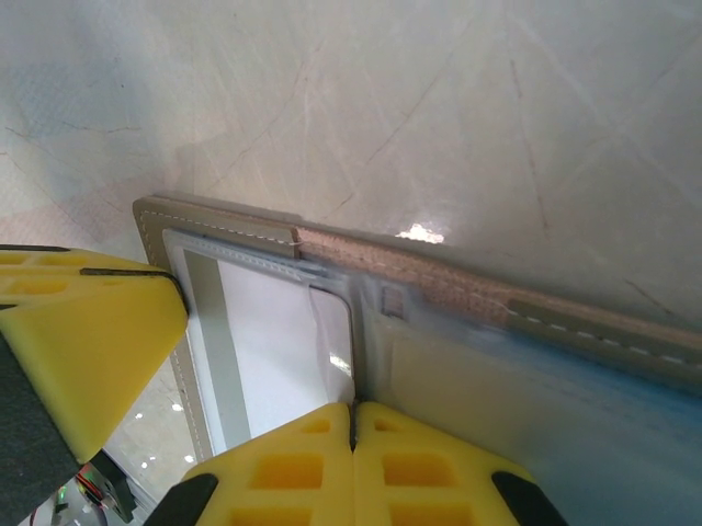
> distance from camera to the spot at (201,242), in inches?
Roughly 4.1 in
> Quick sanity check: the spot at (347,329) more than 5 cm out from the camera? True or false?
True
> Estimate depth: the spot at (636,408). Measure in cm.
Roughly 6.0 cm
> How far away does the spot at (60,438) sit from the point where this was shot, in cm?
Roughly 8.5 cm
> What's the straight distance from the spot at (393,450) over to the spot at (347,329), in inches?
Roughly 1.0 in
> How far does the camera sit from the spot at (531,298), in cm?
Roughly 6.3 cm
